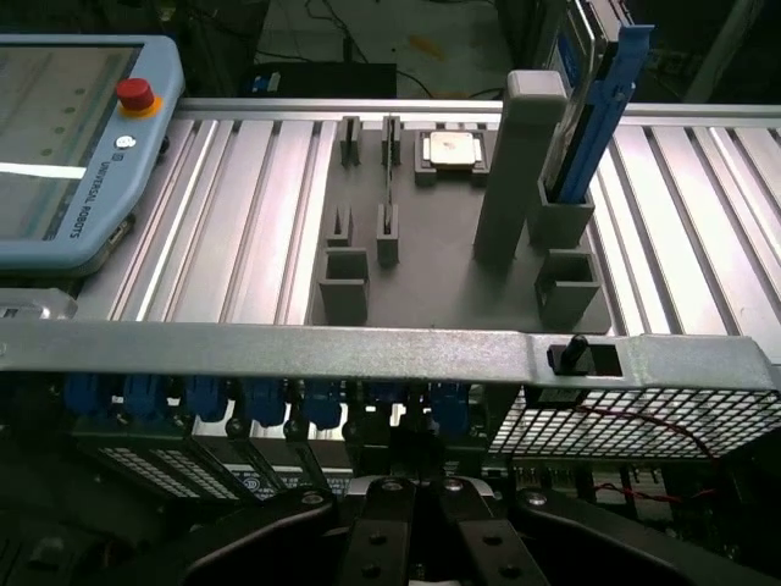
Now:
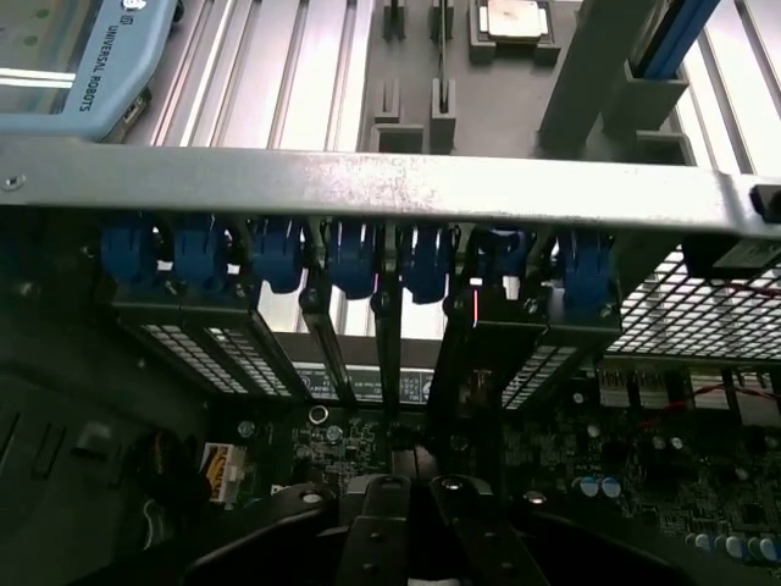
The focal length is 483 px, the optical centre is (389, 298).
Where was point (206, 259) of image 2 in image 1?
[149, 397]
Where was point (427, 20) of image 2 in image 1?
[379, 148]
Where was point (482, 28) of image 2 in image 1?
[425, 157]
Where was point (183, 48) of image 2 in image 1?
[167, 175]
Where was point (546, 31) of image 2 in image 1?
[479, 158]
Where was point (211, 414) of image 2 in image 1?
[166, 517]
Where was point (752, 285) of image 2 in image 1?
[596, 408]
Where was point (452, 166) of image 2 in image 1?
[325, 335]
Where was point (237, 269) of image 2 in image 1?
[177, 401]
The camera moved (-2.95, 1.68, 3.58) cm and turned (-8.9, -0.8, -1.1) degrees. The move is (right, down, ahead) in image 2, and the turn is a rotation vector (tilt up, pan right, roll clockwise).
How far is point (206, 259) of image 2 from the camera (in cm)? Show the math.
In image 1: (149, 397)
Lens distortion: small
With the camera's turn undone = (149, 397) rotated by (8.9, 0.8, 1.1) degrees = (161, 316)
Shift in y = 316 - 259 = 57 px
Pixels from centre = 316 - 298 = 18 px
Depth = (focal length * move down - pixels from centre * move ahead) / shift = (483 * 1.68 - 18 * 3.58) / 57 = (811.44 - 64.44) / 57 = 747 / 57 = 13.1 cm
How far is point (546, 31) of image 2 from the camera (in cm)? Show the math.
In image 1: (479, 158)
Lens distortion: small
With the camera's turn undone = (479, 158) rotated by (8.9, 0.8, 1.1) degrees = (495, 74)
Shift in x = 495 - 546 = -51 px
Pixels from centre = 495 - 389 = 106 px
Depth = (focal length * move right - pixels from centre * move ahead) / shift = (483 * (-2.95) - 106 * 3.58) / (-51) = (-1424.85 - 379.48) / (-51) = -1804.33 / (-51) = 35.4 cm
